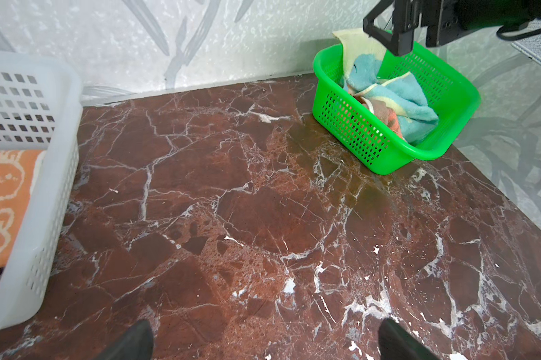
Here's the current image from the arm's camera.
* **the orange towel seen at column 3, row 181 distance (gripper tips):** 33.7 centimeters
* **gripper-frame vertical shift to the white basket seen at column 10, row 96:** 7.3 centimeters up
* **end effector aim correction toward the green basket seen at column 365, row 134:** 17.5 centimeters right, 0.9 centimeters up
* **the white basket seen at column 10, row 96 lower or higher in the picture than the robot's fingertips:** higher
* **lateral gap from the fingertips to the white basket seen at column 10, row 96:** 27.8 centimeters left
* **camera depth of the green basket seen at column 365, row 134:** 39.1 centimeters
